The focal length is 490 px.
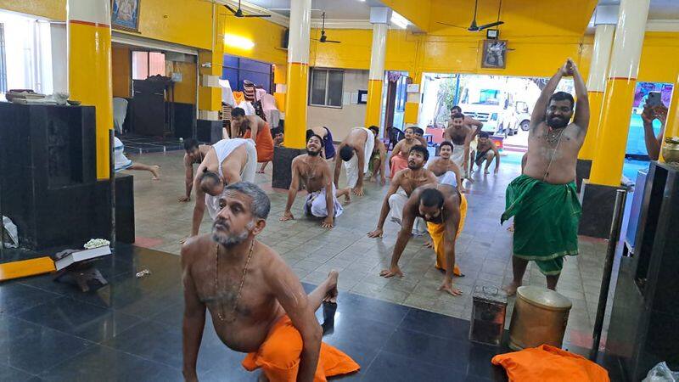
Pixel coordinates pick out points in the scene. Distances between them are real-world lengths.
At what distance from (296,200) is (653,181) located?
5425 mm

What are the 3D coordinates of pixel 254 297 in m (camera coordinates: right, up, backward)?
(-0.40, -0.50, -2.28)

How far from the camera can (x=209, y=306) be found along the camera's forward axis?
236 cm

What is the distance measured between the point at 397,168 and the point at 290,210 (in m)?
2.37

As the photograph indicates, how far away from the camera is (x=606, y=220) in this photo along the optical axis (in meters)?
6.46

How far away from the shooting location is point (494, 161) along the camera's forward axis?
14469mm

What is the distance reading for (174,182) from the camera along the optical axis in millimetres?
8375

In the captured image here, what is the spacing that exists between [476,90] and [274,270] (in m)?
17.9

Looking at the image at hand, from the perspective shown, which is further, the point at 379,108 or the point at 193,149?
the point at 379,108

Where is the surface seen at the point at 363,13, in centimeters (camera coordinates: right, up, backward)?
(70, 517, -1413)

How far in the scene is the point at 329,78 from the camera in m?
16.7

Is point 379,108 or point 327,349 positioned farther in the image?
point 379,108

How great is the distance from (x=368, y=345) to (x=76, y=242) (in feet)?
10.5

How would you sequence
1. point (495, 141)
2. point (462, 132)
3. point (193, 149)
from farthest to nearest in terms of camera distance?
point (495, 141) → point (462, 132) → point (193, 149)

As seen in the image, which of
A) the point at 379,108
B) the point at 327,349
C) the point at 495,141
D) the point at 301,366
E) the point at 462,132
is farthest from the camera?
the point at 495,141

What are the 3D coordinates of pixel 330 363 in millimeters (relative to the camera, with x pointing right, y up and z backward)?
(-53, -1025, -2887)

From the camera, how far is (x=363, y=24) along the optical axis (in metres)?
15.5

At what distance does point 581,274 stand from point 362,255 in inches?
90.3

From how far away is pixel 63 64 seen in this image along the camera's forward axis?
346 inches

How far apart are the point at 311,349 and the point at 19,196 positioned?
3.76 m

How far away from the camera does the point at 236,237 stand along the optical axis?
2.17m

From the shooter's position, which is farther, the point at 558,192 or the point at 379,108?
the point at 379,108

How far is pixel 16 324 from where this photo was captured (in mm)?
3232
